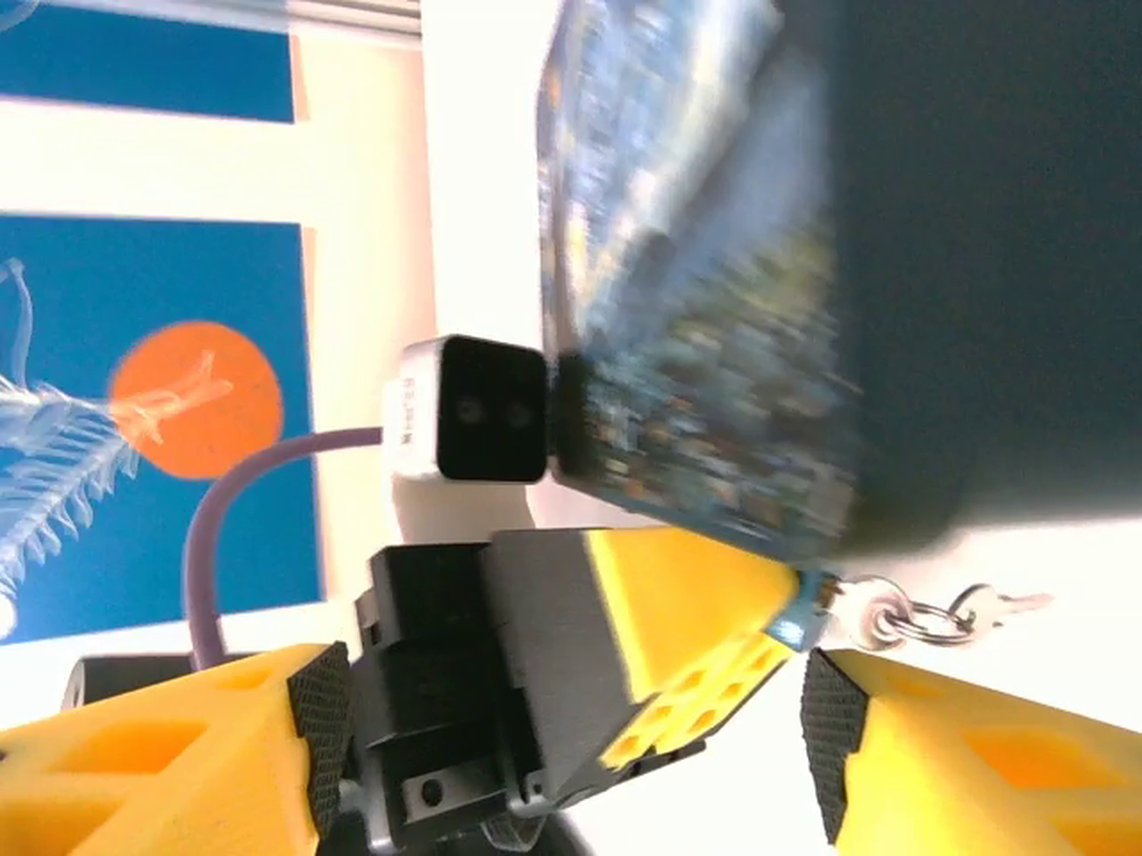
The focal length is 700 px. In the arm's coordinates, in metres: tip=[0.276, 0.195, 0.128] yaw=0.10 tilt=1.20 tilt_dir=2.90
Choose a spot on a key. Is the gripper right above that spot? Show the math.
Key: pixel (982, 607)
Where the gripper would land: (1134, 567)
Offset right in the picture ~ -0.030 m
Offset up in the picture ~ -0.021 m
Picture right, in the arm's axes = (cos(yaw), sin(yaw)) = (cos(0.10), sin(0.10)) = (0.995, 0.100)
Picture up, in the arm's axes = (-sin(yaw), cos(yaw)) = (-0.100, 0.995)
Move = offset right * picture right + offset up * picture up = -0.030 * (0.995, 0.100) + (-0.021) * (-0.100, 0.995) = (-0.028, -0.024) m
New position = tip + move = (0.276, 0.195) + (-0.028, -0.024) = (0.248, 0.171) m
Length of the move = sqrt((-0.028)**2 + (-0.024)**2) = 0.037 m
Lined up (within 0.02 m)? 0.037 >= 0.02, so no
